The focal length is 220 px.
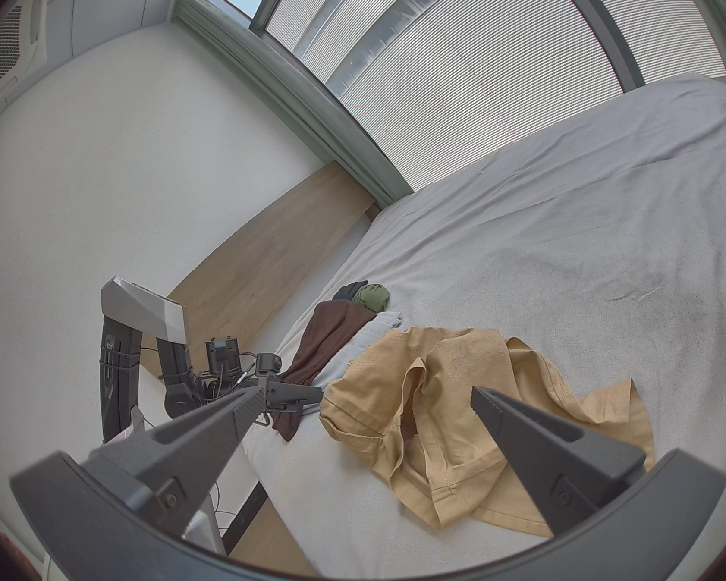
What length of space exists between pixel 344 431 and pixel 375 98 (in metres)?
1.485

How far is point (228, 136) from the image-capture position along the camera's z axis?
98.4 cm

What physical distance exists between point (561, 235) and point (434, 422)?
0.374 meters

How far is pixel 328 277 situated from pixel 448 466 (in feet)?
3.529

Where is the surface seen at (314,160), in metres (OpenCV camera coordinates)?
(-0.327, -0.866, 1.339)

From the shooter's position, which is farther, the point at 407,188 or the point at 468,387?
the point at 407,188

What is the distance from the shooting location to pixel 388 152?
123.6 centimetres

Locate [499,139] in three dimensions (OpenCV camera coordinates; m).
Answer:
(0.708, -0.768, 0.892)

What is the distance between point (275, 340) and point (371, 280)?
0.534 m

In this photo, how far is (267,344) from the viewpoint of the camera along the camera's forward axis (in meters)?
0.931

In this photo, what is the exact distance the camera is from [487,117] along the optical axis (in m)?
0.842

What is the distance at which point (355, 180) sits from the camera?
1.390 metres

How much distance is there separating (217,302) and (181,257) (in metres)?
0.263

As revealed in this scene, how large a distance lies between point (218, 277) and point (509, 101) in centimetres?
157.4

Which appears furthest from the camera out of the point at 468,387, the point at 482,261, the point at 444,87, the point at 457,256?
the point at 444,87

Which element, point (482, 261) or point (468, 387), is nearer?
point (468, 387)

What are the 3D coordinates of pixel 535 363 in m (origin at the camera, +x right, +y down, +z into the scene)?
(0.175, 0.077, 0.188)

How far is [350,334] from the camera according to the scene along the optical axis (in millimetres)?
529

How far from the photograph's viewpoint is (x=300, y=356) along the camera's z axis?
0.630 m

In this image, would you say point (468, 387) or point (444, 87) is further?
point (444, 87)

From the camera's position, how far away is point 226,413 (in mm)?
64

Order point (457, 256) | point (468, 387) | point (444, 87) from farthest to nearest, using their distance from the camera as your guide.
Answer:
1. point (444, 87)
2. point (457, 256)
3. point (468, 387)

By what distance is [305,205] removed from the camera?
115.1 cm
